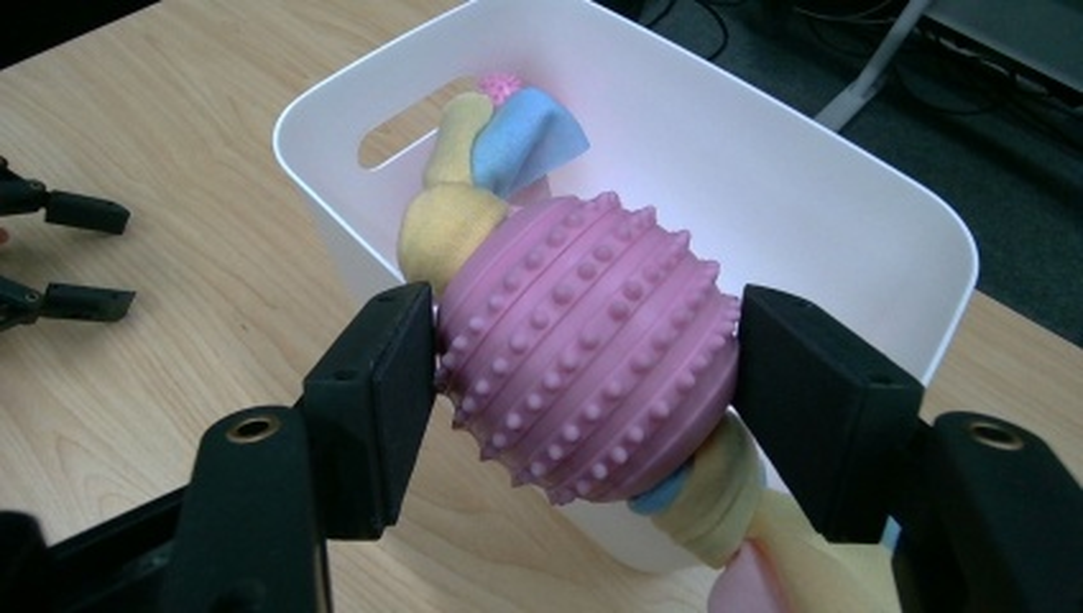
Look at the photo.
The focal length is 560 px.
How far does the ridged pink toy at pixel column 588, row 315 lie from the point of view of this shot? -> 8.9 centimeters
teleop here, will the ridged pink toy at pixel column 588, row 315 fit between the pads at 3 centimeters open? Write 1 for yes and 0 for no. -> 0
